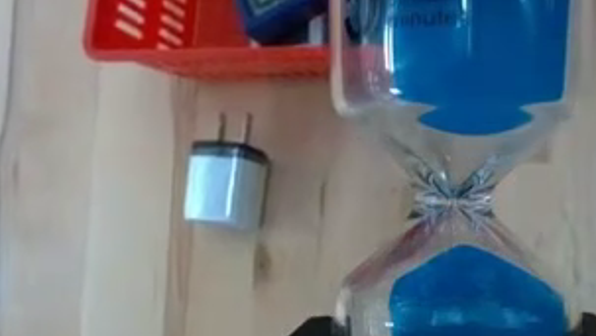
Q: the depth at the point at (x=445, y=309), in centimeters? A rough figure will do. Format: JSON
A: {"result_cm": 8}
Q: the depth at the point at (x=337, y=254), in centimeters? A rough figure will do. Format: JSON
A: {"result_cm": 28}
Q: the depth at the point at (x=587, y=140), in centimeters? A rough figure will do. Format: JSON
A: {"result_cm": 26}
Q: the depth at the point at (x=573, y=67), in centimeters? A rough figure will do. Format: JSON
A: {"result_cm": 9}
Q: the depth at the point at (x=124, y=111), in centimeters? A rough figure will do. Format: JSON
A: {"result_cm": 34}
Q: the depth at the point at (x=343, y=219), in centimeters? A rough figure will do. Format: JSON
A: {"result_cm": 28}
